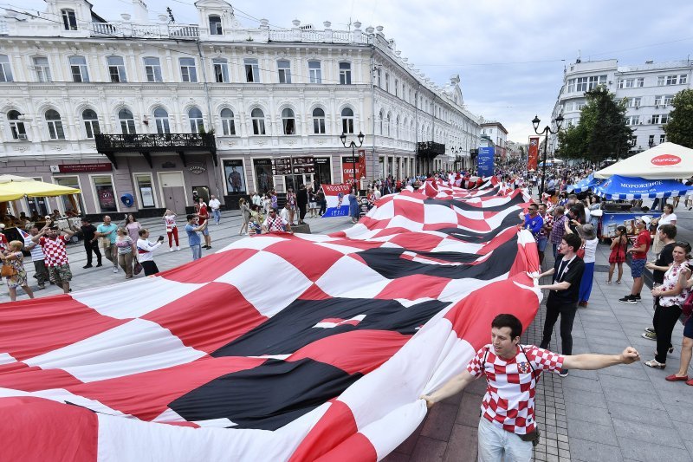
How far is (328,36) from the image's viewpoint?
23.9m

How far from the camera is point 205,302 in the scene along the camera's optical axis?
4117 millimetres

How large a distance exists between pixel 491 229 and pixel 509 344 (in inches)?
276

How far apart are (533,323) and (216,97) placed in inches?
966

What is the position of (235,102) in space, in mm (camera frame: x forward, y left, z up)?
(23531, 8168, 9407)

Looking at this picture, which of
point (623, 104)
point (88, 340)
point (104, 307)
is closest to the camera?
point (88, 340)

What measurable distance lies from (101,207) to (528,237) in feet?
91.1

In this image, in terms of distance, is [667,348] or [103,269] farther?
[103,269]

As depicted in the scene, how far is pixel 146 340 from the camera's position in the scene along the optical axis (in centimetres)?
350

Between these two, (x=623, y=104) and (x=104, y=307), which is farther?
(x=623, y=104)

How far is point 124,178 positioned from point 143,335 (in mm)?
24732

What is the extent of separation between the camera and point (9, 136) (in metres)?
21.7

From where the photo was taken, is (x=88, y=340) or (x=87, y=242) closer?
(x=88, y=340)

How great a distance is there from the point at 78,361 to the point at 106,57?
26548mm

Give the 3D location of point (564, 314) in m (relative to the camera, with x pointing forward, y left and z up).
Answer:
(4.12, -2.80, -1.07)

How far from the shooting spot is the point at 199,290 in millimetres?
4328

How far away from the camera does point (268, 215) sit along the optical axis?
1173 centimetres

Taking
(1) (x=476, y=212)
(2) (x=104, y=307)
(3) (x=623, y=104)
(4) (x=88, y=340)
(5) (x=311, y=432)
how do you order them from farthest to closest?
(3) (x=623, y=104) → (1) (x=476, y=212) → (2) (x=104, y=307) → (4) (x=88, y=340) → (5) (x=311, y=432)

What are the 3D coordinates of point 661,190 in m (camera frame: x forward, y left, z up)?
(9.80, -9.62, 1.24)

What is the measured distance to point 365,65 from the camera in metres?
24.6

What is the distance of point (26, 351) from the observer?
313 centimetres

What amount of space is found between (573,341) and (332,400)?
14.6ft

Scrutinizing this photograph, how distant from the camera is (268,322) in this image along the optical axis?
430 centimetres
